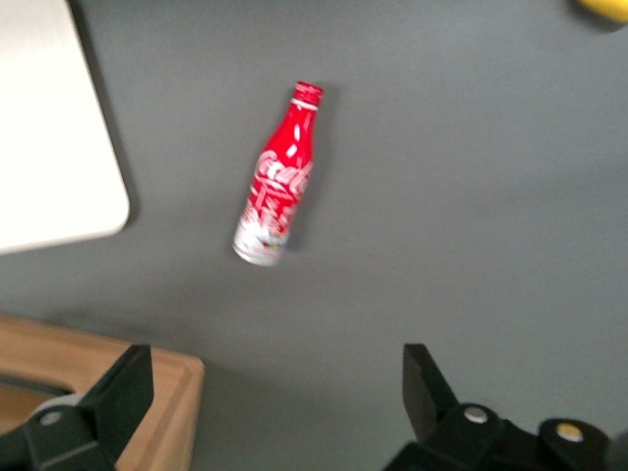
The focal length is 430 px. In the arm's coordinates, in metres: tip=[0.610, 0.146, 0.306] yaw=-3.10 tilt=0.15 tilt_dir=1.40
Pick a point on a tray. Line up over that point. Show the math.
Tray: at (18, 115)
Going straight down, the gripper lands at: (299, 182)
Gap right in the picture ~ -0.298 m
Gap up in the picture ~ 0.069 m
Picture right, in the arm's axes = (cos(yaw), sin(yaw)) = (cos(-3.10), sin(-3.10)) = (-0.999, -0.042)
Picture up, in the arm's axes = (-sin(yaw), cos(yaw)) = (0.042, -0.999)
Move = gap right * picture right + gap up * picture up = -0.298 * (-0.999, -0.042) + 0.069 * (0.042, -0.999) = (0.301, -0.056) m
Goal = tip + move = (0.610, 0.146) + (0.301, -0.056) = (0.911, 0.090) m
Distance to move = sqrt(0.301**2 + (-0.056)**2) = 0.306 m
Lined up already (within 0.02 m)? 0.306 >= 0.02, so no
